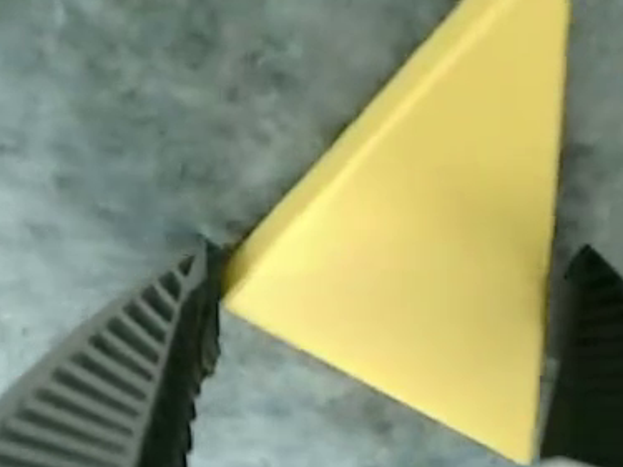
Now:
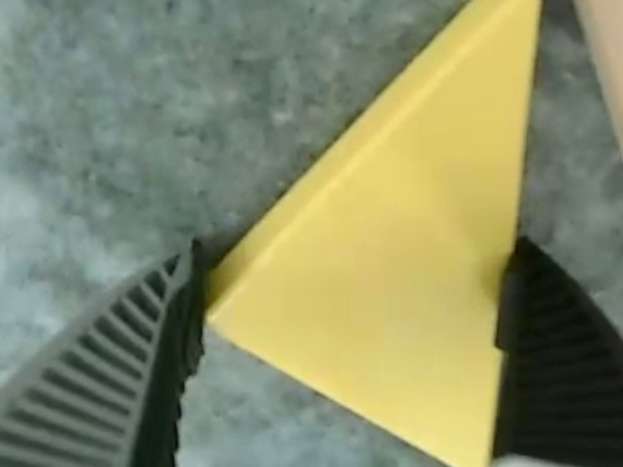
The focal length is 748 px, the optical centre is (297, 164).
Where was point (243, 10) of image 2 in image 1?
out of view
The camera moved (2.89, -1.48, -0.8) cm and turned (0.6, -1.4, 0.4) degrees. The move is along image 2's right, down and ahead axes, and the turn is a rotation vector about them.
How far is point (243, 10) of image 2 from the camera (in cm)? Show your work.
Same point in image 1: out of view, so can't triangulate
Depth ≈ 10.0 cm
